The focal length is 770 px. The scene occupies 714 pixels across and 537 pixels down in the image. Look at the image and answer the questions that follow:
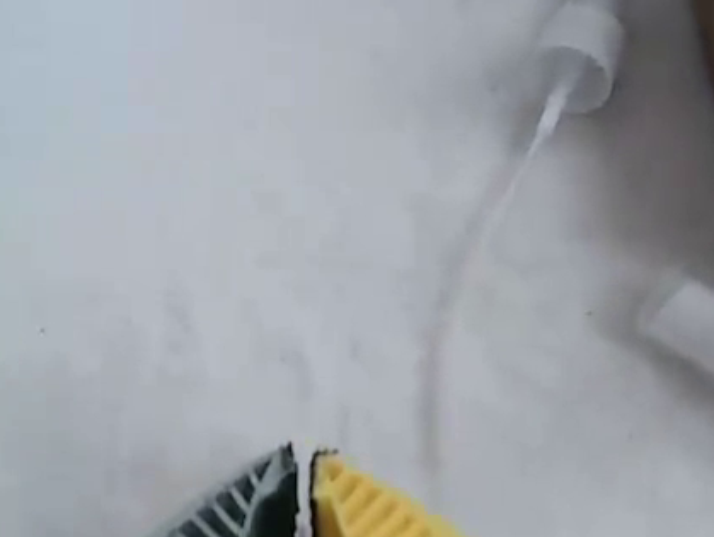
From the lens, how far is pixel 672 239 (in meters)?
0.182

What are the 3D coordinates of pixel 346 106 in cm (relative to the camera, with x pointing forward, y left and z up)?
(23.0, 0.3, 4.7)

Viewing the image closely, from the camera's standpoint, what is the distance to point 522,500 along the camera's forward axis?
6.38 inches

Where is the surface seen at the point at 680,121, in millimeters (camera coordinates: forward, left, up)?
(196, -80, 36)

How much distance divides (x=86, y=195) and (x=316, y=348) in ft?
0.324

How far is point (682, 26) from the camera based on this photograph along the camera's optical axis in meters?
0.210

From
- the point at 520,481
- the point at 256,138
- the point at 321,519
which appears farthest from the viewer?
the point at 256,138

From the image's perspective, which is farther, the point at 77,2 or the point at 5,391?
the point at 77,2

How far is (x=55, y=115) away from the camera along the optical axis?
26.4cm

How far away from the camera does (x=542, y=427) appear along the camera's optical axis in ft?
0.554

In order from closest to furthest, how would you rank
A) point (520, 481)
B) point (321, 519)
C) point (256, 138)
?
1. point (321, 519)
2. point (520, 481)
3. point (256, 138)

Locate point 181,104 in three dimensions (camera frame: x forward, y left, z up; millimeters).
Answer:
(249, 56, 52)

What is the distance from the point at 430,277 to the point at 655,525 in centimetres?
7.7

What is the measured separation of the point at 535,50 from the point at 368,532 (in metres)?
0.149

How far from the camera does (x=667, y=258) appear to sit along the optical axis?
18.0 centimetres

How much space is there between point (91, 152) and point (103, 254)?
0.041 meters

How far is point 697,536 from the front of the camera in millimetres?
150

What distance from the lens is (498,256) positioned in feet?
0.630

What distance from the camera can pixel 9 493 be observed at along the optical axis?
0.651ft

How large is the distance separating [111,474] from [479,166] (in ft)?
0.409

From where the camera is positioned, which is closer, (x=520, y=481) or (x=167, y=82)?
(x=520, y=481)

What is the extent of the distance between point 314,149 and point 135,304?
0.068 meters

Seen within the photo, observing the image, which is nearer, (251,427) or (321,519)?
(321,519)
